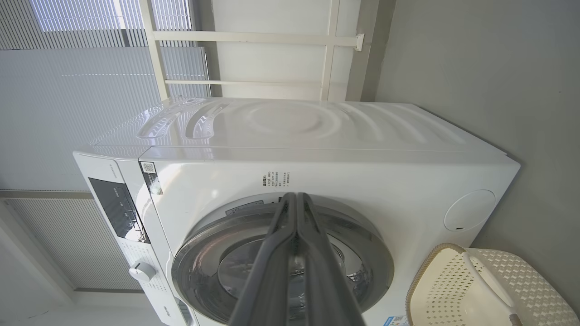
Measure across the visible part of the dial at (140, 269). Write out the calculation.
Actual size ~ 4.9 cm
Edge pixels: (134, 264), (151, 279)
Apparent size = sqrt((151 - 134)**2 + (279 - 264)**2) = 23 px
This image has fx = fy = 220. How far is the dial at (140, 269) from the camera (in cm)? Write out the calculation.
Depth = focal length * actual size / apparent size = 220 * 4.9 / 23 = 46.9 cm
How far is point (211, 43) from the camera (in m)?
0.97
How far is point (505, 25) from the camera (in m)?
0.41
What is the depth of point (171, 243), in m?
0.44
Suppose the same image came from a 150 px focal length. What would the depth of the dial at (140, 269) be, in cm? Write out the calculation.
Depth = focal length * actual size / apparent size = 150 * 4.9 / 23 = 32.0 cm
